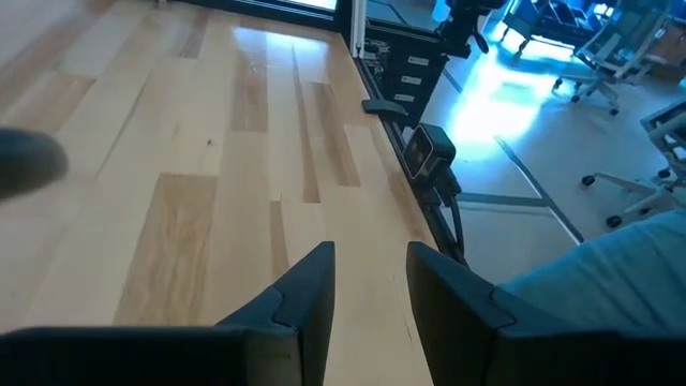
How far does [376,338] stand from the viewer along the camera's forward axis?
0.23 metres

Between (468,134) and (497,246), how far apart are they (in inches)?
37.52

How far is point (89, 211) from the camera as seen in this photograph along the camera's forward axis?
9.59 inches

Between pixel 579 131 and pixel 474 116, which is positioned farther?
pixel 579 131

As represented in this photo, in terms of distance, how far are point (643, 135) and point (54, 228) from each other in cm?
405.0

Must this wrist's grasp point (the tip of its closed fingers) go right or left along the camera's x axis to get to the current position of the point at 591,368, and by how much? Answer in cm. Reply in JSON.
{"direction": "right", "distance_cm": 1.7}

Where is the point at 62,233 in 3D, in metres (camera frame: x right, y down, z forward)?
(-0.187, 0.024, 0.227)

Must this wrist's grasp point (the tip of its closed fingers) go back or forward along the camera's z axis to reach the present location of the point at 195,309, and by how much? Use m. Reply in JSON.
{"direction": "forward", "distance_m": 0.103}

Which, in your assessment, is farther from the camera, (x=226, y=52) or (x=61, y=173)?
(x=226, y=52)

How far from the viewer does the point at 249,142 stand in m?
0.34

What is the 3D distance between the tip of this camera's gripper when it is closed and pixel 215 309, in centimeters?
14.9

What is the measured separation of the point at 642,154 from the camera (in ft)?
8.91

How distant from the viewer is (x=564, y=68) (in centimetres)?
365.9

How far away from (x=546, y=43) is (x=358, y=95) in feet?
12.97

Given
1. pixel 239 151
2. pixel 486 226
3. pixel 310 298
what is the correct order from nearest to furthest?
1. pixel 310 298
2. pixel 239 151
3. pixel 486 226

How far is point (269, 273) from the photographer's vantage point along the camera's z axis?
243 mm

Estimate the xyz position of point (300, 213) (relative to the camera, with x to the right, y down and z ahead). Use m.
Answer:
(-0.037, 0.015, 0.293)

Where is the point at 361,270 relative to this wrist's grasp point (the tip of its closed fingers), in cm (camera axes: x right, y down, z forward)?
(0.3, 3.8, 15.6)

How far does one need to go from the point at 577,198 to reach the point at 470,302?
2323 mm

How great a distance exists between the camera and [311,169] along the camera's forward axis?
33.8cm

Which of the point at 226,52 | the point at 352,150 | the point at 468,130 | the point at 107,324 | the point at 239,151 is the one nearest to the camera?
the point at 107,324

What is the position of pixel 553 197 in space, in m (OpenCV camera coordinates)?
(1.162, 0.007, 1.922)

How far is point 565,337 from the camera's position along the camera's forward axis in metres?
0.04

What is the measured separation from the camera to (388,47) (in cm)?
68.5

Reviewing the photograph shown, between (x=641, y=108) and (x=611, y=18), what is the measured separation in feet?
3.45

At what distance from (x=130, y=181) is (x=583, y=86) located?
4.17 m

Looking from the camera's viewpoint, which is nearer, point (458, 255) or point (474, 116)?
point (458, 255)
